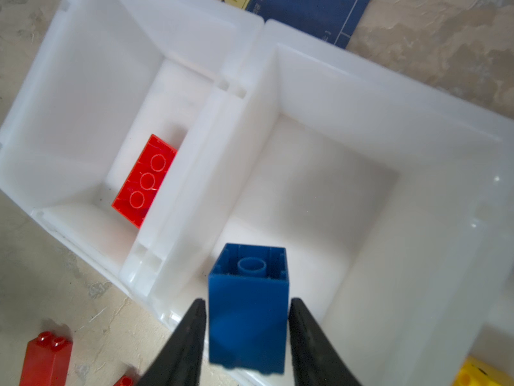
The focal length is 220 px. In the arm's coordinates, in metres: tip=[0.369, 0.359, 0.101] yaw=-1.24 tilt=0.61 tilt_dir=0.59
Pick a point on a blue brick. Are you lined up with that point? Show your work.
Blue brick: at (248, 284)
Where the gripper would land, going straight down: (245, 314)
Error right in the picture ≈ 0.003 m
Error up in the picture ≈ 0.016 m
Picture right, in the arm's axes = (cos(yaw), sin(yaw)) = (cos(-1.24), sin(-1.24)) = (0.325, -0.946)
Picture up, in the arm's axes = (-sin(yaw), cos(yaw)) = (0.946, 0.325)
Move = error right × picture right + error up × picture up = 0.003 × (0.325, -0.946) + 0.016 × (0.946, 0.325) = (0.016, 0.002) m
Target = tip + move = (0.369, 0.359) + (0.016, 0.002) = (0.385, 0.361) m
Distance to move = √(0.016² + 0.002²) = 0.016 m
Lined up (within 0.02 m)? 0.016 < 0.02, so yes
